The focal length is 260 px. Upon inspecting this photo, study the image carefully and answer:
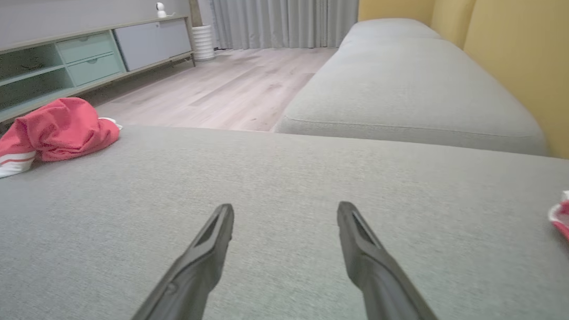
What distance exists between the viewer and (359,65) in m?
0.848

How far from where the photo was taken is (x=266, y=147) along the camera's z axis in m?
0.387

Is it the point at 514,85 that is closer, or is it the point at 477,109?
the point at 477,109

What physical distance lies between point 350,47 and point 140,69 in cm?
191.7

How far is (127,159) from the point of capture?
383 millimetres

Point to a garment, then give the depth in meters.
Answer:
(58, 130), 0.402 meters

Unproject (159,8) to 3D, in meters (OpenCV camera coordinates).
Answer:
(-1.241, -1.503, 2.700)

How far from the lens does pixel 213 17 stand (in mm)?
3854

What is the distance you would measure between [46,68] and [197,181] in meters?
2.103

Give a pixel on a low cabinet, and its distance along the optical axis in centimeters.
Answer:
(50, 64), 177.1 centimeters

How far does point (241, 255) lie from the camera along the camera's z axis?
211mm

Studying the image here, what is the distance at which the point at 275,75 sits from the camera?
240.7 centimetres

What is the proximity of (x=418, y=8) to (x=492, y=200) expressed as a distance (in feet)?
8.688

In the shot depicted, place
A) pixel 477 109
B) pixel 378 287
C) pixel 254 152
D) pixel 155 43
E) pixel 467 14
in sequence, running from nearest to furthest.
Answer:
pixel 378 287, pixel 254 152, pixel 477 109, pixel 467 14, pixel 155 43

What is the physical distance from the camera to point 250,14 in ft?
12.146

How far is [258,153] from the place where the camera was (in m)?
0.369

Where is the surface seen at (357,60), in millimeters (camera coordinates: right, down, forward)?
(245, -336, 920)

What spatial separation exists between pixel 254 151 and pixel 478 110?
465mm

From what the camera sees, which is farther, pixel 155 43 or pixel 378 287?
pixel 155 43
